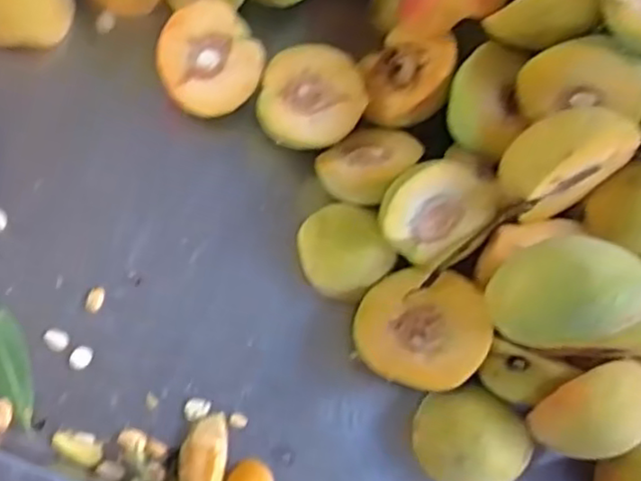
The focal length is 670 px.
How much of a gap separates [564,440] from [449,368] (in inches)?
2.79

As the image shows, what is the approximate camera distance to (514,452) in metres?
0.402

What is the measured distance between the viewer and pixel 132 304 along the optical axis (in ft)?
1.315

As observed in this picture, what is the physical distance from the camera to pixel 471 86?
1.428 ft

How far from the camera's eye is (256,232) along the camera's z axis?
0.435 m

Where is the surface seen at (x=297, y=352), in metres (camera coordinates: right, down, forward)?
(-0.017, 0.072, 0.421)

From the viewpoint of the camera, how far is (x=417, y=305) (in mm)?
413

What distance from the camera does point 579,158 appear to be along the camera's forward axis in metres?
0.374

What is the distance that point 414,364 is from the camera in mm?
397

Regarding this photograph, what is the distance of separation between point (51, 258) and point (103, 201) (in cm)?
5.0

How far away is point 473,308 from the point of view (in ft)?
1.336

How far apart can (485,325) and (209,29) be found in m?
0.241

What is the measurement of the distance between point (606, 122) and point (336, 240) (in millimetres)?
149

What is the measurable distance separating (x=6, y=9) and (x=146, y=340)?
0.235 metres

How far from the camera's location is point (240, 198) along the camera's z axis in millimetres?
441

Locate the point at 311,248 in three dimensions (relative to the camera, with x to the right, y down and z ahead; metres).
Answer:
(-0.009, 0.006, 0.428)

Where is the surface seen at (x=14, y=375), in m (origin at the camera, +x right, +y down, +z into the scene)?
(-0.182, 0.080, 0.362)

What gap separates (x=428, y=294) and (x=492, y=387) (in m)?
0.063
